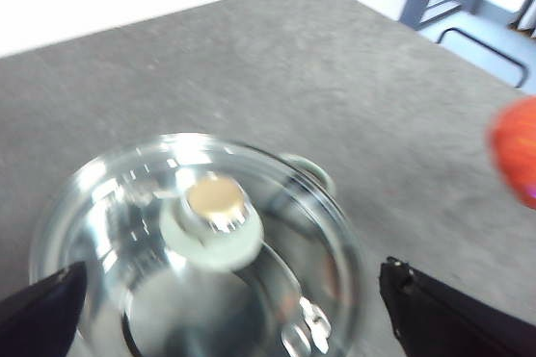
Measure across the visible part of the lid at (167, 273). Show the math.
Physical span ≈ 23.8 cm
Endpoints: (31, 273), (358, 275)
Span in pixels = sqrt((358 - 31)^2 + (275 - 273)^2) = 327 px
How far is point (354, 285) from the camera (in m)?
0.337
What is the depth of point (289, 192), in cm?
40.1
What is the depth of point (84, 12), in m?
0.735
